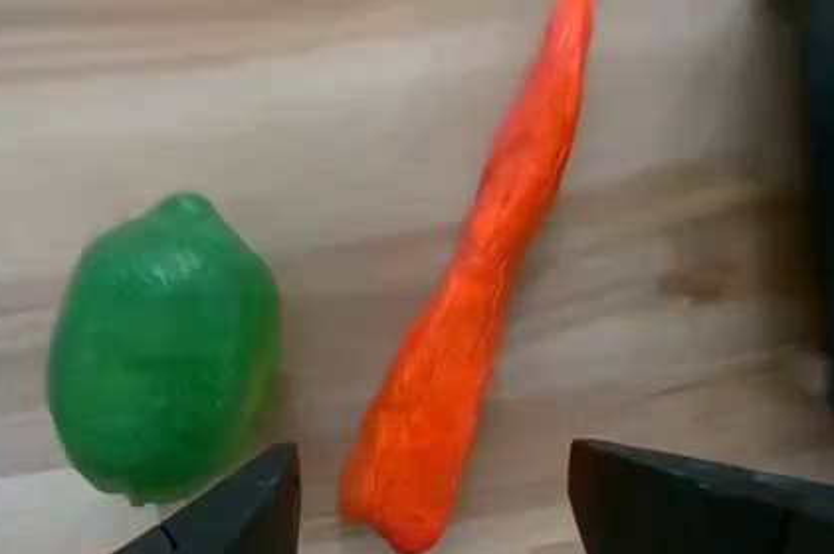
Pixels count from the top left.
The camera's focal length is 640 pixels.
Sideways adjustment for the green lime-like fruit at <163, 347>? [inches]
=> 2.2 inches to the left, approximately.
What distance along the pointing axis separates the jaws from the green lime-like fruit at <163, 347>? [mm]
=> The green lime-like fruit at <163, 347> is 27 millimetres ahead.
